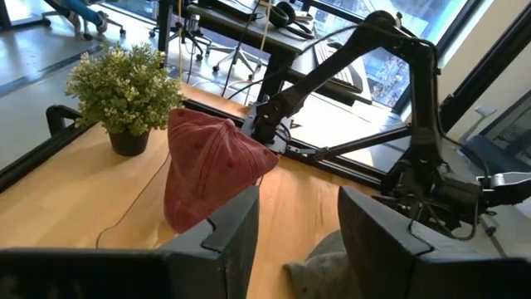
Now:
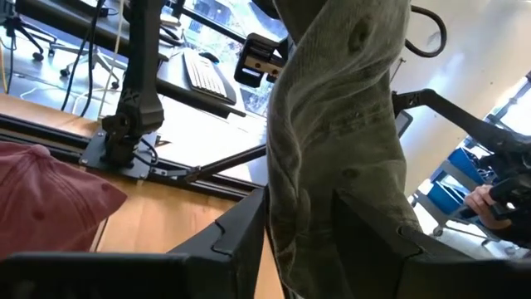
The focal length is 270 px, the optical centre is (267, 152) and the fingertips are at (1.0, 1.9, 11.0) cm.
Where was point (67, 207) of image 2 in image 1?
[244, 162]
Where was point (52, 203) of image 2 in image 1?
[237, 158]
